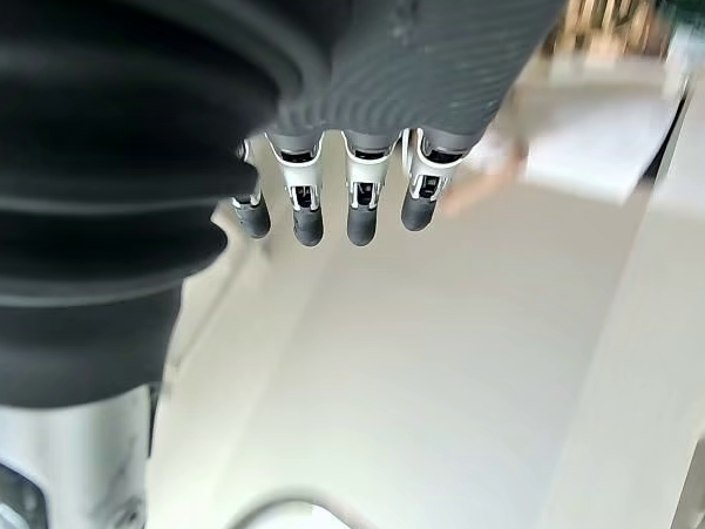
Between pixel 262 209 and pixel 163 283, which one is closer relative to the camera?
pixel 163 283

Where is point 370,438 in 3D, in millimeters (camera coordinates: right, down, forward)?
(53, 532, 1111)

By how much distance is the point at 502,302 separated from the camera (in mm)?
1177

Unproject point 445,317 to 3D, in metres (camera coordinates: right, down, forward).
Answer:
(0.297, 0.172, 1.205)

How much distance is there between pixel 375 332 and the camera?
1244mm

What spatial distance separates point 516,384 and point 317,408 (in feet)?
1.995

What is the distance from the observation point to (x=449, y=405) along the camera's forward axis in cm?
108.9

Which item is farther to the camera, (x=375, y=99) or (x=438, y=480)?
(x=438, y=480)

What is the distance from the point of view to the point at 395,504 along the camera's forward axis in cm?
101.7

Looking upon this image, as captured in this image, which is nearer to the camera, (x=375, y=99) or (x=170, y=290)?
(x=170, y=290)

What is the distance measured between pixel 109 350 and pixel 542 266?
129.4cm

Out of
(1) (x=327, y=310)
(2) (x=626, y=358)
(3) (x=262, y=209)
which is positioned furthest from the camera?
(1) (x=327, y=310)

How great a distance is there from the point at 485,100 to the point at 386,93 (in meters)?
0.025

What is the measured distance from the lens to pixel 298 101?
0.287 feet

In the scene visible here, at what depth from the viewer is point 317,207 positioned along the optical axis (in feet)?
0.558

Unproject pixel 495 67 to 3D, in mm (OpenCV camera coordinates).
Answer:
(31, -43, 87)

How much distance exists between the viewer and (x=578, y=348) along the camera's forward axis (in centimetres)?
104.6

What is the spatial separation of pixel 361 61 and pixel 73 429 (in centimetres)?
9.0

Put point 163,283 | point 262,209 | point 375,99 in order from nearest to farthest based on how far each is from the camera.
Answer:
point 163,283 < point 375,99 < point 262,209

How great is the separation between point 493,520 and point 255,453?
726 millimetres

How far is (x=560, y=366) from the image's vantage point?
1.042 m

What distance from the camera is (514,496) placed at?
0.940 metres

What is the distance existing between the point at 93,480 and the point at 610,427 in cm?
112.3
